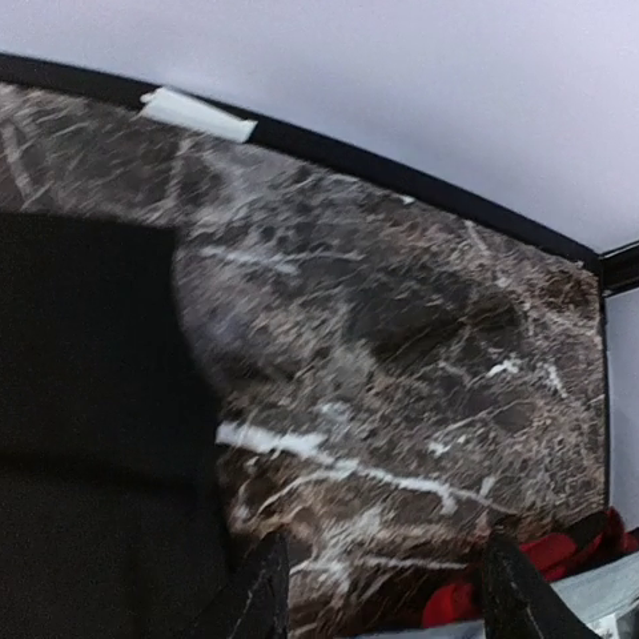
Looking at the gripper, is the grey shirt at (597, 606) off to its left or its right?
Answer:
right
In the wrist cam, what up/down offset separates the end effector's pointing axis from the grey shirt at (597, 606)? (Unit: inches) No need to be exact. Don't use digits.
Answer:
five inches down
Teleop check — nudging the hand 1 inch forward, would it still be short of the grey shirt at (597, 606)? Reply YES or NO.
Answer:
YES
